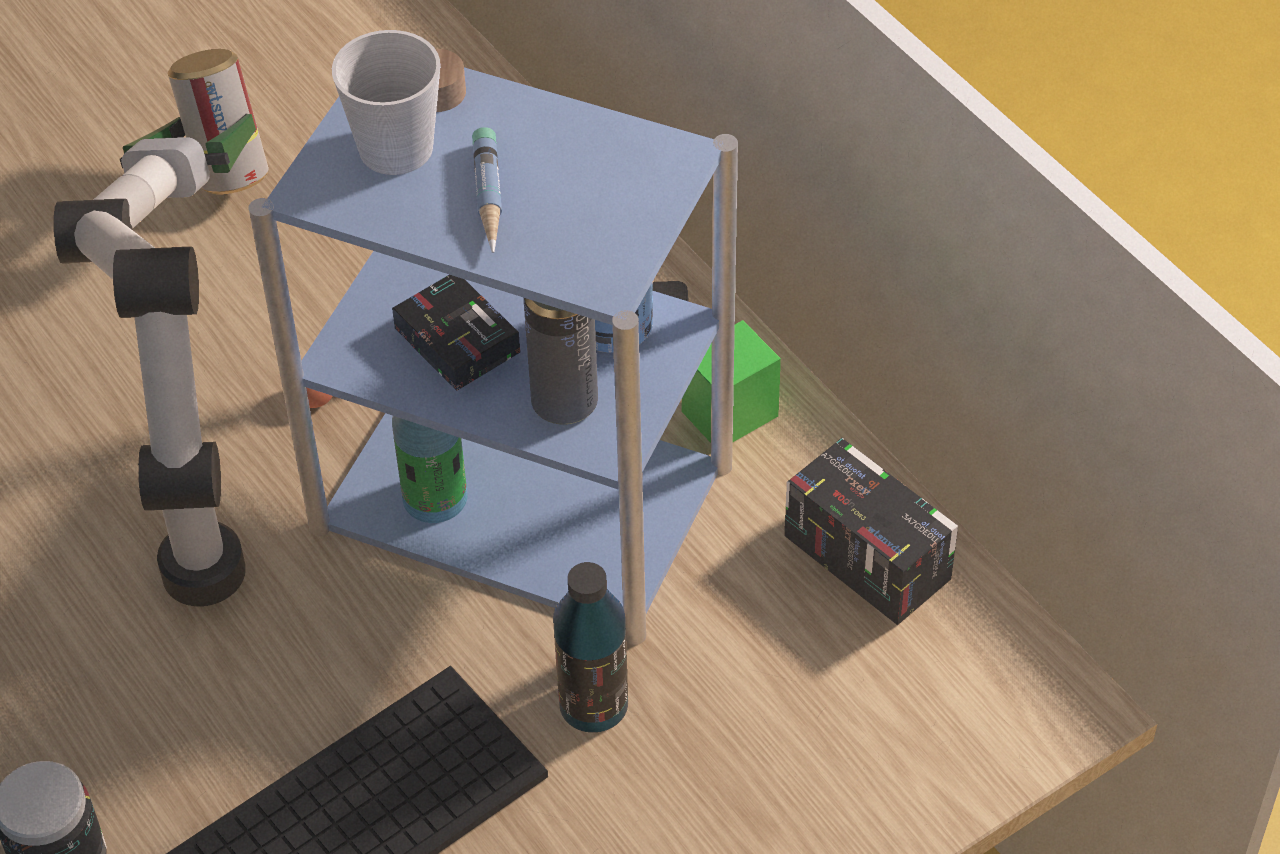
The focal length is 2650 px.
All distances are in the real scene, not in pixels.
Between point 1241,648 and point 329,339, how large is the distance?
2.741ft

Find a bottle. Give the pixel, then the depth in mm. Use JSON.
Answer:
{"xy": [429, 471], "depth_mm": 2208}

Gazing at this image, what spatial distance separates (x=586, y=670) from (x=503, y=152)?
0.409 m

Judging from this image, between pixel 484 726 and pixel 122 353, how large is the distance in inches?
21.19

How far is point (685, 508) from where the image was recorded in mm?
2270

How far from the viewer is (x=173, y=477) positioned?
2113mm

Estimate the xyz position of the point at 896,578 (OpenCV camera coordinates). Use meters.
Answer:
(0.209, 0.123, 2.157)

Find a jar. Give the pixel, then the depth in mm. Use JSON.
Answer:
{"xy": [47, 812], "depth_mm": 1993}

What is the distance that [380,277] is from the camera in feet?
7.158

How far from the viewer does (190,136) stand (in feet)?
8.049

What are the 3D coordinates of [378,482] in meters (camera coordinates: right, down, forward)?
(-0.226, 0.048, 2.293)

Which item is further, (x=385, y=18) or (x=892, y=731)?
(x=385, y=18)

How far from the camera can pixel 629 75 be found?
9.257ft

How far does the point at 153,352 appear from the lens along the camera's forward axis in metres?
2.072

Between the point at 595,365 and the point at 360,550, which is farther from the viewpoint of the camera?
the point at 360,550

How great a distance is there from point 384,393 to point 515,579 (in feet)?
0.722

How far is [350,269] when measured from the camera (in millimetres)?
2464

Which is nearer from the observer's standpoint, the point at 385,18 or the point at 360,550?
the point at 360,550

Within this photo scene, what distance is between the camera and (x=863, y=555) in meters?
2.176
